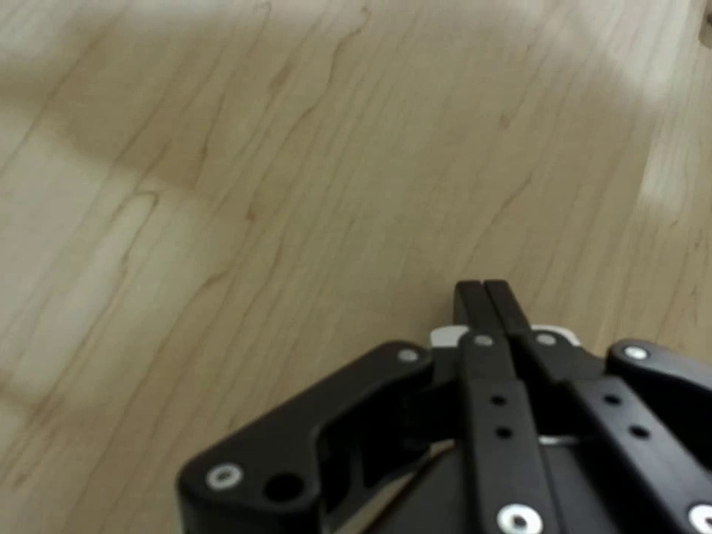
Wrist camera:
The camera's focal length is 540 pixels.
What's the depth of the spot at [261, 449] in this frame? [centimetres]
approximately 9.3 cm
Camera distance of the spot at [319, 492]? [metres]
approximately 0.087 m
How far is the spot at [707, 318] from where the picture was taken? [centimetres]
approximately 22.6 cm
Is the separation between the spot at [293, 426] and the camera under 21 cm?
yep
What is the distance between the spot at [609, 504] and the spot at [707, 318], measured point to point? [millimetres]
approximately 186 mm
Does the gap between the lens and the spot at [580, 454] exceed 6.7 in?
nope
